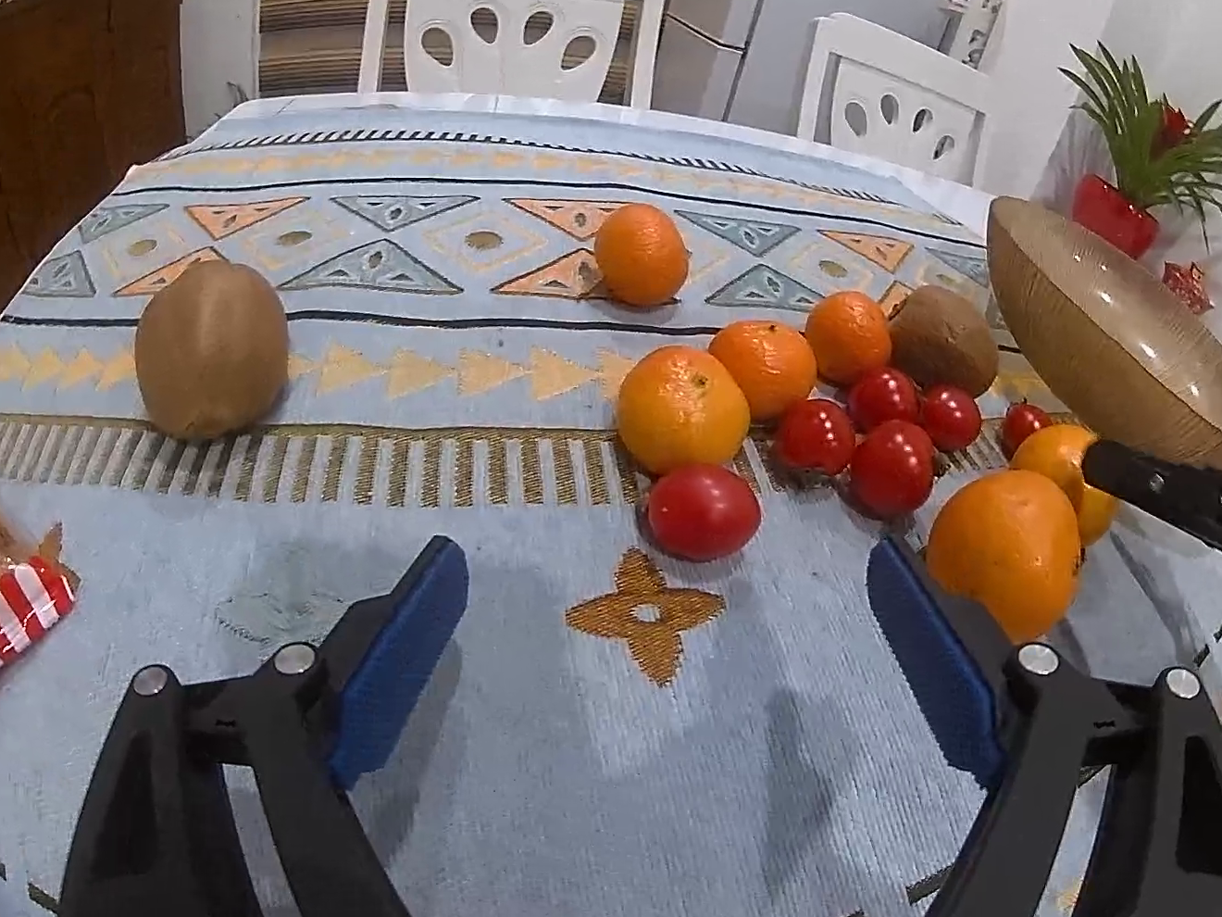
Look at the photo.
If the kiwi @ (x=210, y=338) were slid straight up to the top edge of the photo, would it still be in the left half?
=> yes
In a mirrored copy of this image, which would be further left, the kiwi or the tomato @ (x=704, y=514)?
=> the tomato
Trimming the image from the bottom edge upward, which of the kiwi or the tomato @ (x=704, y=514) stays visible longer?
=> the kiwi
